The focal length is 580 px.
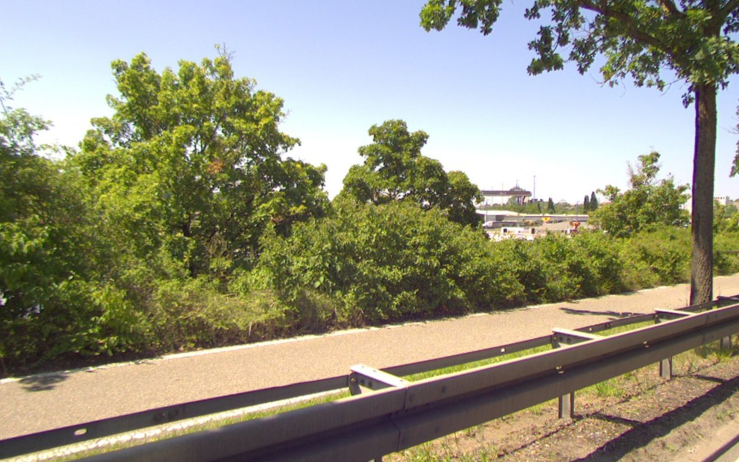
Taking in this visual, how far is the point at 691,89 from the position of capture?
27.9 ft

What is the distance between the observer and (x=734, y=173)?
16.7 meters

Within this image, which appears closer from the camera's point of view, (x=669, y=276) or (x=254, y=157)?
(x=254, y=157)

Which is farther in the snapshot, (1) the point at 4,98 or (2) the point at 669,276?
(2) the point at 669,276

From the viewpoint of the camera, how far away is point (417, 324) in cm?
788

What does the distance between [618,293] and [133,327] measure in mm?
10818

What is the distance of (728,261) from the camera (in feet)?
73.4

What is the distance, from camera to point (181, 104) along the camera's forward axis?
870 cm

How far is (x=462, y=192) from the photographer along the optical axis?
61.8ft

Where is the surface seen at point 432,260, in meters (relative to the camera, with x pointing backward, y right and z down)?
(-8.90, 0.96, 0.44)

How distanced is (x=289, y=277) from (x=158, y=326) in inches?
75.8

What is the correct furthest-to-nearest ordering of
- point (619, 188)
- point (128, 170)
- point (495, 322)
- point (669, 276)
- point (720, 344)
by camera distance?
1. point (619, 188)
2. point (669, 276)
3. point (128, 170)
4. point (495, 322)
5. point (720, 344)

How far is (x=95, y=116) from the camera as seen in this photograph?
31.9 feet

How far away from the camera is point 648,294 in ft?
43.1

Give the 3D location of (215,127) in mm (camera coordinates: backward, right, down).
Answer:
(-9852, -2648, -1711)

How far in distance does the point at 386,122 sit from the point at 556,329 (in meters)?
11.4

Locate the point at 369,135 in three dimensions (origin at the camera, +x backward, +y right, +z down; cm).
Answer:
(-1872, 0, -299)

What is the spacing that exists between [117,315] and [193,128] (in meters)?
4.20

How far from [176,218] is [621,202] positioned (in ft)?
69.8

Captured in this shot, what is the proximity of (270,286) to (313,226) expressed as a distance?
1193 millimetres

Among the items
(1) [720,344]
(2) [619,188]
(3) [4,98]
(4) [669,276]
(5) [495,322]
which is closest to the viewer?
(3) [4,98]

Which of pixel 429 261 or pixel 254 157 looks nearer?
pixel 429 261

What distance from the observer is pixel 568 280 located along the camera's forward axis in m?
11.6
